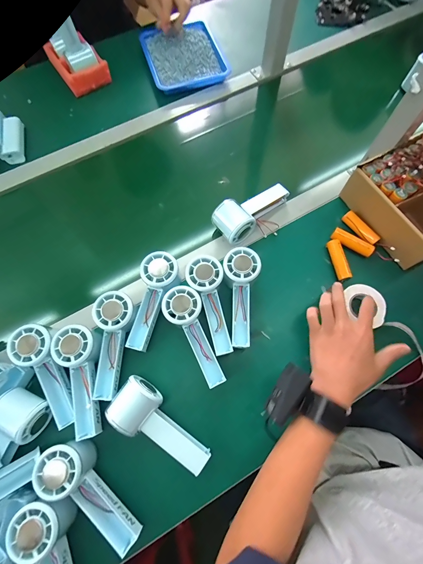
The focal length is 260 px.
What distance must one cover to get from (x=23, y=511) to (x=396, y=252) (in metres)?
0.64

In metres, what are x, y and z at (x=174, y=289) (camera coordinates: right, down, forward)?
(-0.055, 0.011, 0.395)

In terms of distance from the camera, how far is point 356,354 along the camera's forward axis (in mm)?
341

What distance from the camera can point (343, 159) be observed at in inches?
54.22

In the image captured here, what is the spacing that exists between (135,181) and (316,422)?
1.10 meters

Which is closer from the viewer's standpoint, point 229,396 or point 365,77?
point 229,396

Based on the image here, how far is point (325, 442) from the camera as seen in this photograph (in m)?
0.30

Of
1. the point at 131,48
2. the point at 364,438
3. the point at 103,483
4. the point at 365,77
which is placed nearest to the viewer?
the point at 103,483

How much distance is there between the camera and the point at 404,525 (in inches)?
9.90

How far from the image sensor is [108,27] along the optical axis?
2.584 feet

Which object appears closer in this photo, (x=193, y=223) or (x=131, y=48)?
(x=131, y=48)

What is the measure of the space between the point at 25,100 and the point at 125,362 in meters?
0.65

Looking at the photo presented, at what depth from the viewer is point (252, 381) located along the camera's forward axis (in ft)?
1.36

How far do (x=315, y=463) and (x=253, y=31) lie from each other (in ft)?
3.06

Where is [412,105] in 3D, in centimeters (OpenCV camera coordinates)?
(30.6, -26.8, 40.1)

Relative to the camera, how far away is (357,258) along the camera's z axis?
18.25 inches

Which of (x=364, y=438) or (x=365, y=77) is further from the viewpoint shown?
(x=365, y=77)

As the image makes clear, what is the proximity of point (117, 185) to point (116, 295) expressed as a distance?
0.88 m

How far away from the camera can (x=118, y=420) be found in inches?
13.43

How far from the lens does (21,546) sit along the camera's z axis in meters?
0.30

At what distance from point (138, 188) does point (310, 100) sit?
87.2 centimetres

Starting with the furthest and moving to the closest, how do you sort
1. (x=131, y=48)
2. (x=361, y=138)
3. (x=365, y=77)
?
(x=361, y=138)
(x=365, y=77)
(x=131, y=48)

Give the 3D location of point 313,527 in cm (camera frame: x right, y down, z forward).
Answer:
(11.7, 28.0, 30.1)
